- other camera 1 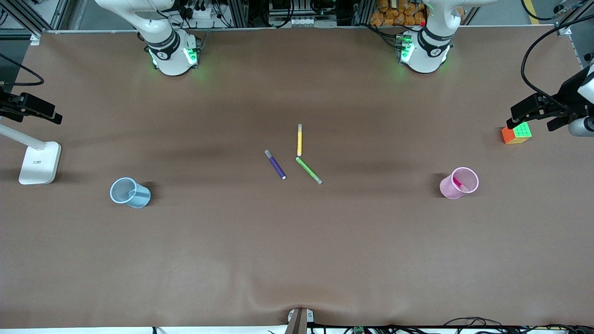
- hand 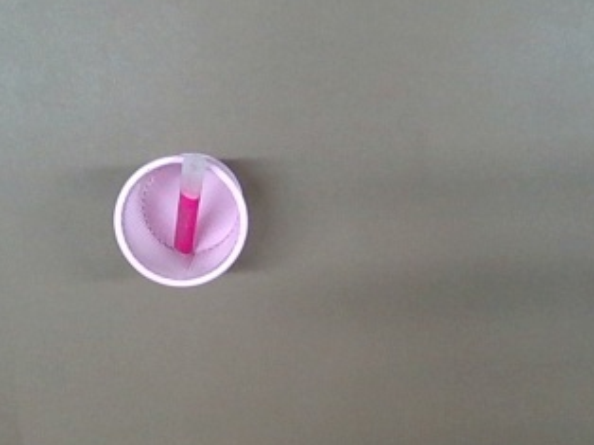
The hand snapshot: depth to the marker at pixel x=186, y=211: 52.4 centimeters
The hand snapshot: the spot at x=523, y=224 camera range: 61.4 centimeters
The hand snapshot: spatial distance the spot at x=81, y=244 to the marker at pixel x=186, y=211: 11.9 centimeters
